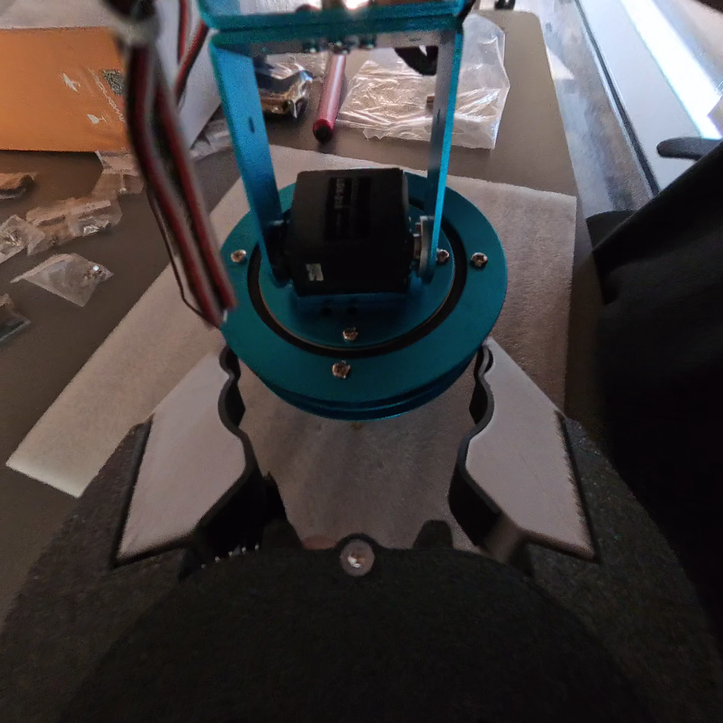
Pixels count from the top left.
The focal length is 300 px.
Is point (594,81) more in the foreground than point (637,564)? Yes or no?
No
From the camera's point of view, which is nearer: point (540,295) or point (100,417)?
Point (100,417)
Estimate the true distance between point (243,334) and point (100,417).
5.3 in
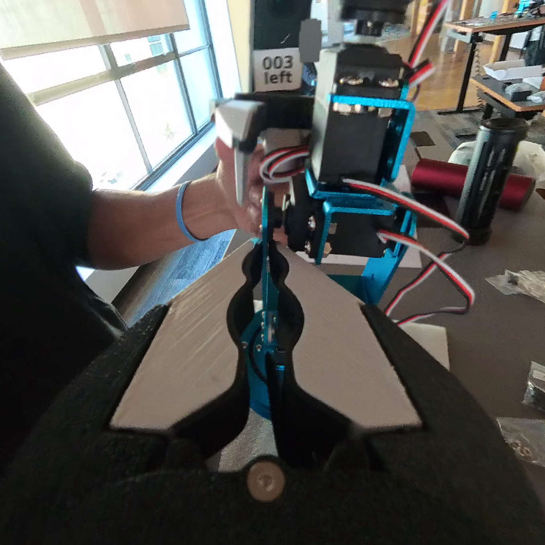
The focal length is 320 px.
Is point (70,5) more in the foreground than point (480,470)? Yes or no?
No
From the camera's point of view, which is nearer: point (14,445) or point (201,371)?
Point (201,371)
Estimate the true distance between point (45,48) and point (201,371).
94.2 in
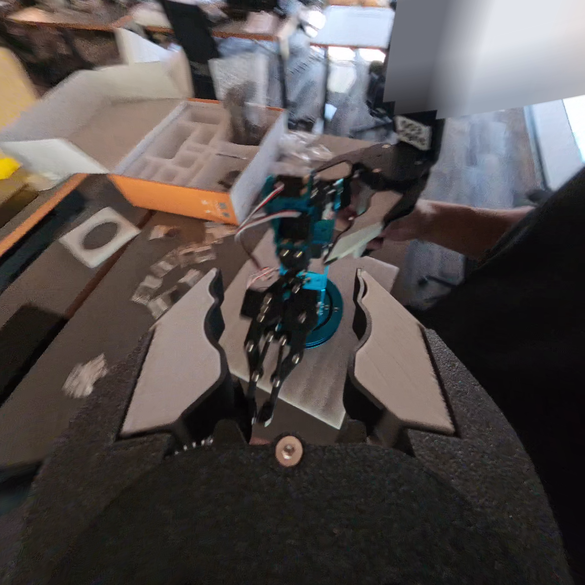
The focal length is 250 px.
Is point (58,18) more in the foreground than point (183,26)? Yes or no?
No
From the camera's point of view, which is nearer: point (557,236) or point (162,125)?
Point (557,236)
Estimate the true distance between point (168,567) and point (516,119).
151.2 in
